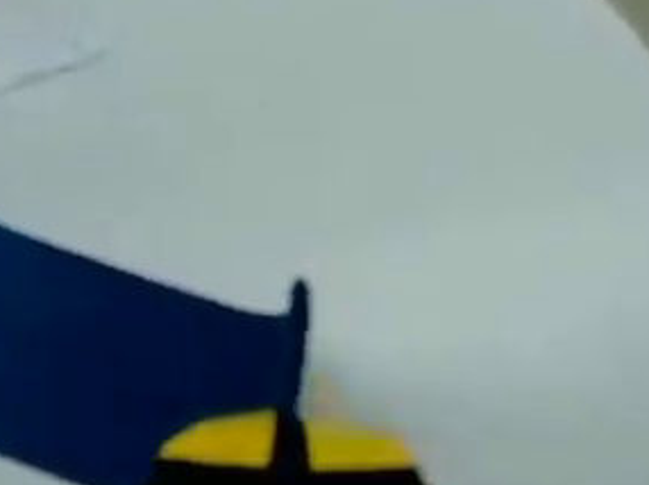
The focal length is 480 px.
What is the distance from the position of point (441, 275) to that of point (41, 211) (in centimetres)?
25.9

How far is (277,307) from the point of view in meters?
0.237

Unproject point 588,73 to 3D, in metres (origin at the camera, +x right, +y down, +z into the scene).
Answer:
(0.196, -0.117, 0.294)

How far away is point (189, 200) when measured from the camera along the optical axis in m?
0.277

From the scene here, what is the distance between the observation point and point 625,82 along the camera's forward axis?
0.287 m

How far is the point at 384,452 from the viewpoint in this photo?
100 mm

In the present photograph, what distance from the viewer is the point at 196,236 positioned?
0.863 feet

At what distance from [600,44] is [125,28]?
0.420m

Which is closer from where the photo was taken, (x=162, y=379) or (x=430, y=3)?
(x=162, y=379)

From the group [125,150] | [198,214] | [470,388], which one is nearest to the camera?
[470,388]

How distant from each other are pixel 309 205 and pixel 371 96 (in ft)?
0.304

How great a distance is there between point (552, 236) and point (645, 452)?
0.126 meters

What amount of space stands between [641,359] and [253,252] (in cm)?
21.4

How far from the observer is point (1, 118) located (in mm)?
349

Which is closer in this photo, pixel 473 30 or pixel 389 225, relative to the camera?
pixel 389 225

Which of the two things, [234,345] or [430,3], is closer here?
[234,345]

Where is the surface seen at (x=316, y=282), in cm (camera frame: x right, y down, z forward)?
(-0.4, 2.0, 24.2)

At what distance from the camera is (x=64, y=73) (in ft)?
1.204

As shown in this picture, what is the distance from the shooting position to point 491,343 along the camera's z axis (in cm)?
21.6

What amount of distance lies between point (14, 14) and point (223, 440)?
610 millimetres

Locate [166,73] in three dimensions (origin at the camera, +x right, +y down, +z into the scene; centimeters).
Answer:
(-12.3, -13.2, 34.2)

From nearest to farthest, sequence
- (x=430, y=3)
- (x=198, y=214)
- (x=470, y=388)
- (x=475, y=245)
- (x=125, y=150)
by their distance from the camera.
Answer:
(x=470, y=388) → (x=475, y=245) → (x=198, y=214) → (x=125, y=150) → (x=430, y=3)

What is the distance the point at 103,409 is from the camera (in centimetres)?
21.2
